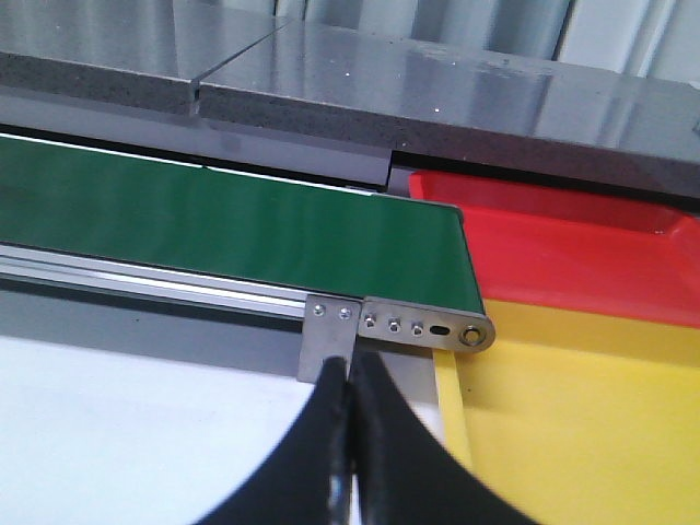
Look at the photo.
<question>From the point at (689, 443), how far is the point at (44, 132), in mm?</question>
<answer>About 697 mm.</answer>
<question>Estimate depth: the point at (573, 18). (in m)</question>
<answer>It's 1.161 m away.</answer>
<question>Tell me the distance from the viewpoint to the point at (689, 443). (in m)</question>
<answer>Depth: 0.345 m.</answer>
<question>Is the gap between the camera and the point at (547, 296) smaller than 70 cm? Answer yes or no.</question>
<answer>Yes</answer>
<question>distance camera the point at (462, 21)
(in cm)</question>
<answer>About 123.1 cm.</answer>
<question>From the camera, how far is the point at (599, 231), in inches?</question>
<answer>Somewhere near 24.3 in.</answer>
